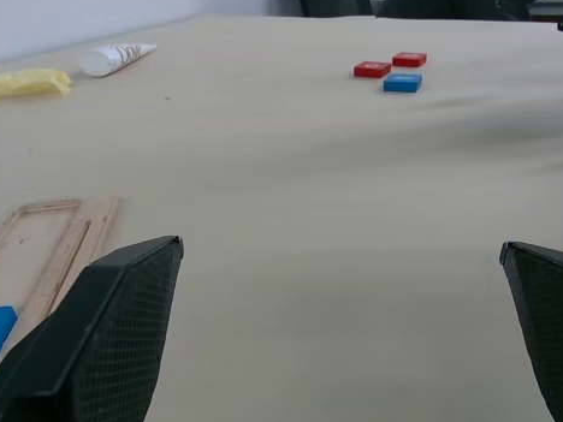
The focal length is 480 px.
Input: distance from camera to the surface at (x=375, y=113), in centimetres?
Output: 39.4 centimetres.
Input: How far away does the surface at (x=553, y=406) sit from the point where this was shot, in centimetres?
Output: 7.8 centimetres.
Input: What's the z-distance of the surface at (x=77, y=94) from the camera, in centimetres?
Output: 51.2 centimetres.
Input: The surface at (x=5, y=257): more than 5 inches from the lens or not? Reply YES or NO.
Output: YES.
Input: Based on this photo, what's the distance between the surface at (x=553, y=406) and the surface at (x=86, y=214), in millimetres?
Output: 250 millimetres.
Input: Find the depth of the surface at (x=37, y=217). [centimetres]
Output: 27.3 centimetres.
